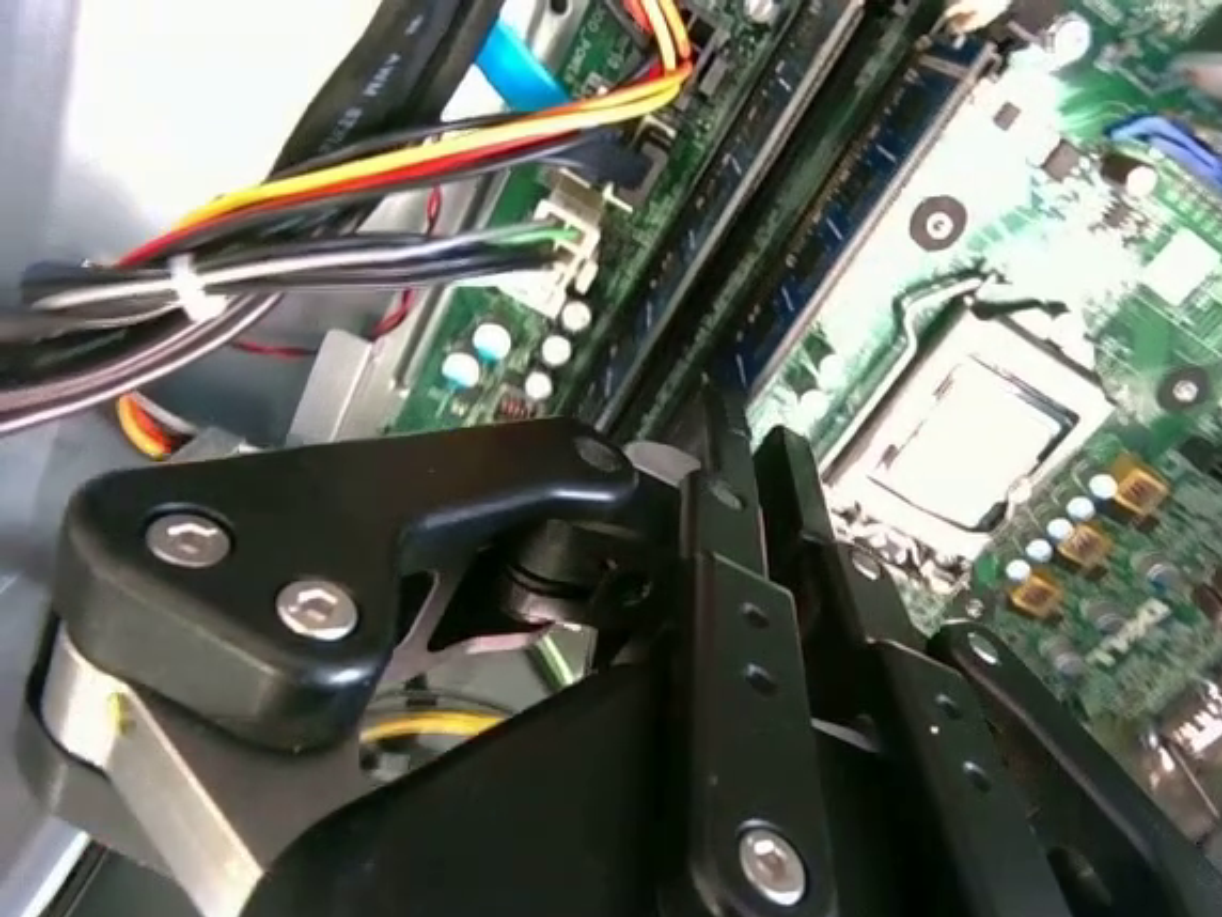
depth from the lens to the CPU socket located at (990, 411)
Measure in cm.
I'd estimate 19.2 centimeters.

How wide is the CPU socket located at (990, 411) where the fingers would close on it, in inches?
Somewhere near 2.2 inches.

